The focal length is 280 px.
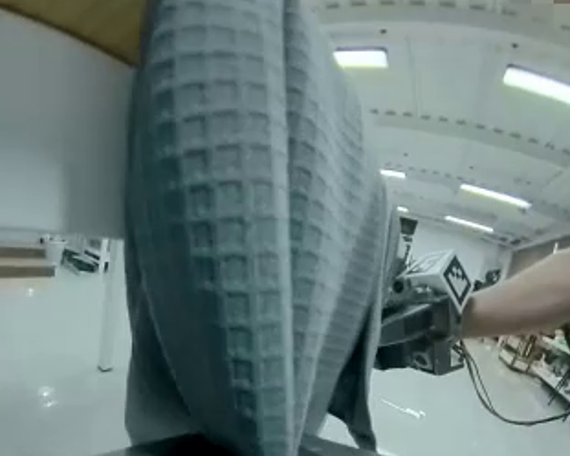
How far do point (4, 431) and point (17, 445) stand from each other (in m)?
0.080

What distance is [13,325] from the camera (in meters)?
0.975

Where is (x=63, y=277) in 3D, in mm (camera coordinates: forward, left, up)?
(1947, 1939, -342)

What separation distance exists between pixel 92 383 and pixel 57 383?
141 millimetres

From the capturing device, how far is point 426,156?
4851 millimetres

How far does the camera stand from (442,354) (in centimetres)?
32.2

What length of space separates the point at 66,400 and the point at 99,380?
7.60 inches

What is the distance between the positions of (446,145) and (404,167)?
4.781 ft

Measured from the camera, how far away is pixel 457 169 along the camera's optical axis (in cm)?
485.4

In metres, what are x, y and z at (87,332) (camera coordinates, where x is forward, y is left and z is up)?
(1.195, 1.080, -0.529)

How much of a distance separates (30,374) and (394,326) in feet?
4.134

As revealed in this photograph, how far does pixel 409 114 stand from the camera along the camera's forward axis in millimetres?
3827

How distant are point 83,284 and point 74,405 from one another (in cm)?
162.6

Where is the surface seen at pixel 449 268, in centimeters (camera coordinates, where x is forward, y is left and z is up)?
(33.9, -21.2, -4.2)

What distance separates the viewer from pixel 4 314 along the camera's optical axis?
1.033 metres

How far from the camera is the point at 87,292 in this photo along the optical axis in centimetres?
179.0

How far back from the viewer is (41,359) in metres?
0.816

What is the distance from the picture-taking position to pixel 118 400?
76.8cm
